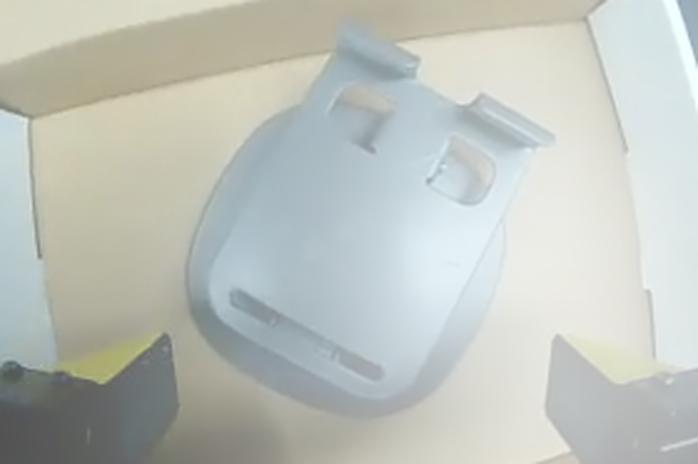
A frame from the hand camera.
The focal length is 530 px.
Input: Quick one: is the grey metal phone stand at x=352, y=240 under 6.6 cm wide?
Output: nope
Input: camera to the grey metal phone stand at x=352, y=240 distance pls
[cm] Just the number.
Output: 13.4
